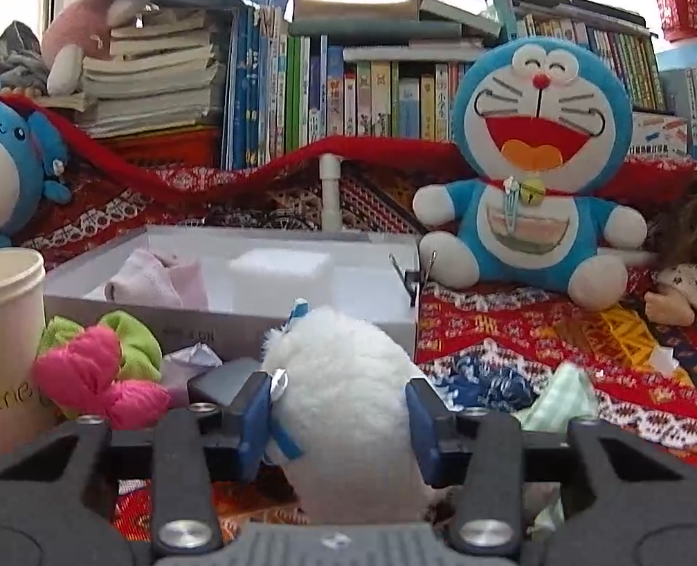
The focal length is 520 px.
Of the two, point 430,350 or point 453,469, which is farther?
point 430,350

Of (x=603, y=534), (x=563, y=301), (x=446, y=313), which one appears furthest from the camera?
(x=563, y=301)

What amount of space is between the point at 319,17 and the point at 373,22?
70mm

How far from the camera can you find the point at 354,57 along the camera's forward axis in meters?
0.599

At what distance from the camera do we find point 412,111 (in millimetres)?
635

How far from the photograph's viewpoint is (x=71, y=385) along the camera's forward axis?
211 mm

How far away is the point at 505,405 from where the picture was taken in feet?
0.802

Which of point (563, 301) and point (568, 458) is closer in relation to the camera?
point (568, 458)

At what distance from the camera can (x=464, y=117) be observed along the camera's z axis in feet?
1.500

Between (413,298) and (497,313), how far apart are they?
7.8 centimetres

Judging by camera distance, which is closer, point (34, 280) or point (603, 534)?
point (603, 534)

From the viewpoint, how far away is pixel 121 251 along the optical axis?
498 mm

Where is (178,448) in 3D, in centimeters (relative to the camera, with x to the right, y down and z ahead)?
(-2.8, 2.8, 8.0)

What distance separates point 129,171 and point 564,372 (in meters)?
0.553

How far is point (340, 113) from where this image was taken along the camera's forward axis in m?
0.626

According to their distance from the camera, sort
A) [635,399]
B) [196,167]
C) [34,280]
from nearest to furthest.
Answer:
[34,280] < [635,399] < [196,167]

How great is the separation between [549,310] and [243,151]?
0.414m

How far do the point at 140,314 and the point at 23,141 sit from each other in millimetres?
399

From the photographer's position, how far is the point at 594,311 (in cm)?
42.1

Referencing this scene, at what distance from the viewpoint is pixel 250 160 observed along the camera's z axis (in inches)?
24.74

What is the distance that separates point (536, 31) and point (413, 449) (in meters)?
0.647

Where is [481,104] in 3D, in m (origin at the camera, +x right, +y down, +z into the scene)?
(0.121, -0.161, 0.438)

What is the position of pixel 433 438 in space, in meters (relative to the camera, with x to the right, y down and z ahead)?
(0.017, 0.031, 0.099)
